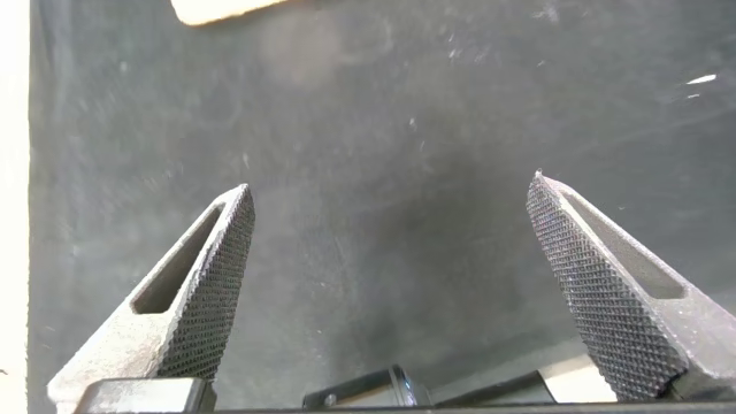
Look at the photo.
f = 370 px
distance camera the point at (441, 166)
a. 36.2 cm
b. 23.3 cm

a. 36.2 cm

how far between the point at (283, 22) and the point at (229, 352)
a. 157.1 cm
b. 75.4 cm
c. 36.2 cm

c. 36.2 cm

Is the point at (142, 64) less than 85 cm away from where the picture was taken?
a. No
b. Yes

b. Yes

How much distance lies between the point at (288, 33) and the point at (128, 369), point to point?
a. 14.5 cm
b. 43.0 cm
c. 25.0 cm

b. 43.0 cm

